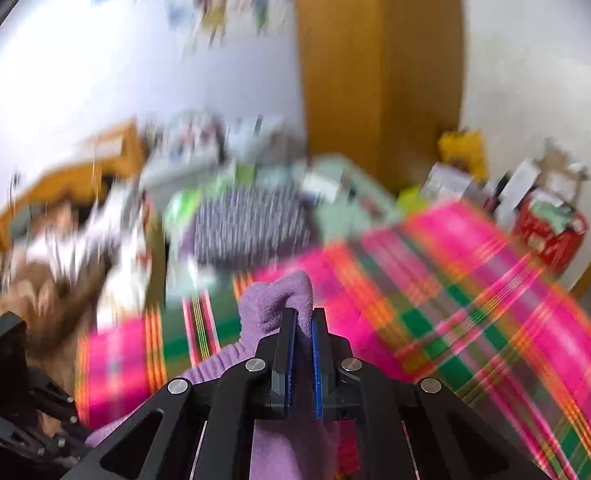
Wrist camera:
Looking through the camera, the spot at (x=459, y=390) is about 0.18 m away.
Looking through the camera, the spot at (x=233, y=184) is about 0.62 m away.
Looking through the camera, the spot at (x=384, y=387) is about 0.06 m away.
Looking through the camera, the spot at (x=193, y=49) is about 1.08 m away.
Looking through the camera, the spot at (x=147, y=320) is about 0.30 m away.
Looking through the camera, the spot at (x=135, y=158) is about 1.17 m away.
